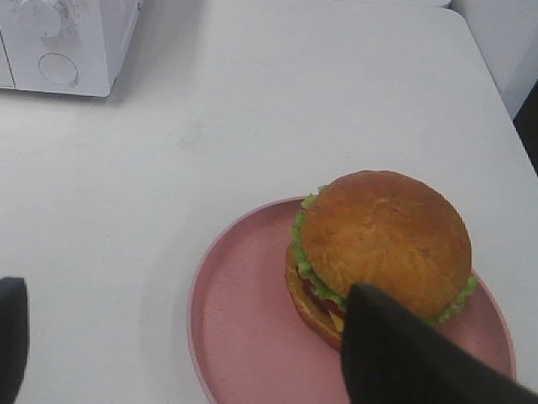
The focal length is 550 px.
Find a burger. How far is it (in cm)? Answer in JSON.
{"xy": [379, 246], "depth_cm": 31.7}
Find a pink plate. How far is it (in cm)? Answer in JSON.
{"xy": [252, 373], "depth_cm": 35.9}
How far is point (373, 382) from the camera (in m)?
0.11
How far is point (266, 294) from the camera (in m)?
0.40
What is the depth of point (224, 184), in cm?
47.9
